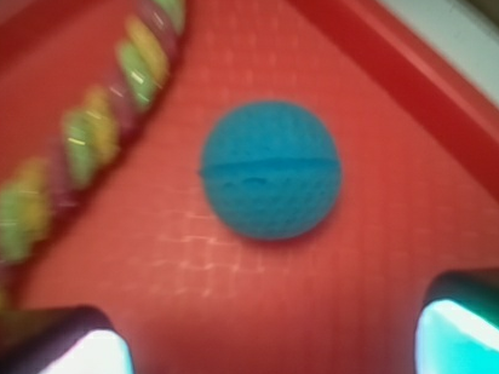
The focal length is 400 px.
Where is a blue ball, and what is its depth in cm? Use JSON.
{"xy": [270, 170], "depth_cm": 10.0}
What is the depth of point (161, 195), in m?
0.137
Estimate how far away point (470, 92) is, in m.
0.131
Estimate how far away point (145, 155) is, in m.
0.140
